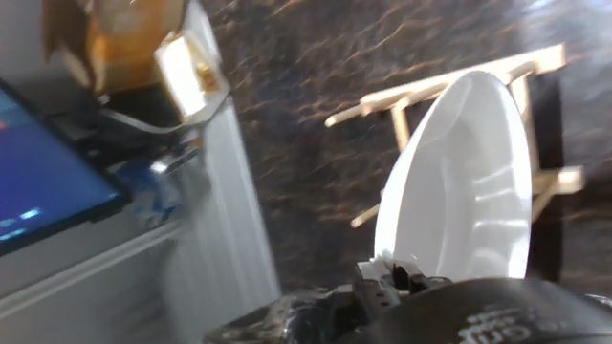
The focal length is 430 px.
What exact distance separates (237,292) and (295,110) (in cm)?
41.4

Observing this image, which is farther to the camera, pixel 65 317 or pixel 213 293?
pixel 65 317

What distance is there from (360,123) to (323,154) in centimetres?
7.9

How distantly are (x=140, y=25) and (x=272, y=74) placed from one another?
218 mm

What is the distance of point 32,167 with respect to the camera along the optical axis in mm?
645

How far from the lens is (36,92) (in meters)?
0.942

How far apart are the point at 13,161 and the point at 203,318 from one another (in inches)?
19.67

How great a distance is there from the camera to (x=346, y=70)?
544 mm

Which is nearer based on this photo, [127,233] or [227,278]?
[227,278]

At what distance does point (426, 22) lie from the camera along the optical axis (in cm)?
46.3

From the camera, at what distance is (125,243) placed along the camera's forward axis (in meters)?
0.813

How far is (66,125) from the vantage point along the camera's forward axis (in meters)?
0.865

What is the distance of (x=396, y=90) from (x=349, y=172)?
135mm

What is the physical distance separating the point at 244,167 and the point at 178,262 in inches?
14.17

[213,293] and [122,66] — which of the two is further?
[213,293]

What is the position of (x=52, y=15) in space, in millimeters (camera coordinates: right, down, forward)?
(-386, -236, 643)

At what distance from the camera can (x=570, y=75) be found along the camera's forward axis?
398 millimetres

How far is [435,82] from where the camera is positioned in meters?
0.471

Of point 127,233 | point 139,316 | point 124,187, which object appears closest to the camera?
point 124,187

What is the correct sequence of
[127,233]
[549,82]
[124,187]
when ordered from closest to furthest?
[549,82]
[124,187]
[127,233]

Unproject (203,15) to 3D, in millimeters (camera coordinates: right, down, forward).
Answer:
(-170, -248, 676)

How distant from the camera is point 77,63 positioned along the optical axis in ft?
2.215

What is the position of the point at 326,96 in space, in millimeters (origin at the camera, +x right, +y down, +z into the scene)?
(19, -105, 575)
